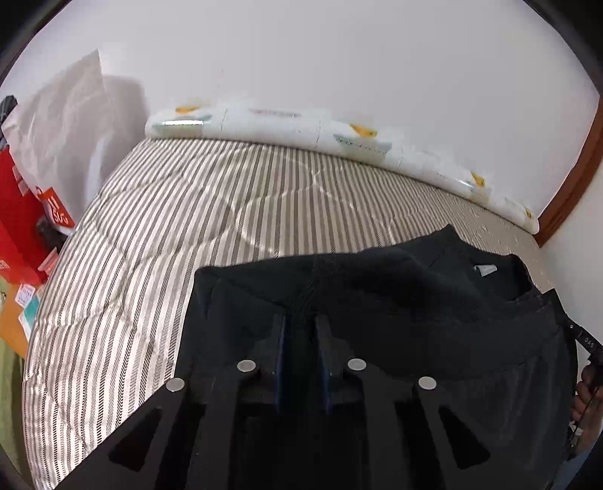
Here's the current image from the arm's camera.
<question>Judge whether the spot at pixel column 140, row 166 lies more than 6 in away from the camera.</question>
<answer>Yes.</answer>
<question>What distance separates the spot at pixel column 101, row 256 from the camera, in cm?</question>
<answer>Its depth is about 13.6 cm.</answer>
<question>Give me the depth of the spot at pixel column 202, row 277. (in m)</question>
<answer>Roughly 0.127 m.</answer>
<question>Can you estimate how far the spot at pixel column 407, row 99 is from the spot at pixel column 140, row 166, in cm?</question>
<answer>Approximately 34.8 cm.</answer>
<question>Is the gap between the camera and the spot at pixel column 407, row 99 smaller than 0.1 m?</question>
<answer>No.</answer>
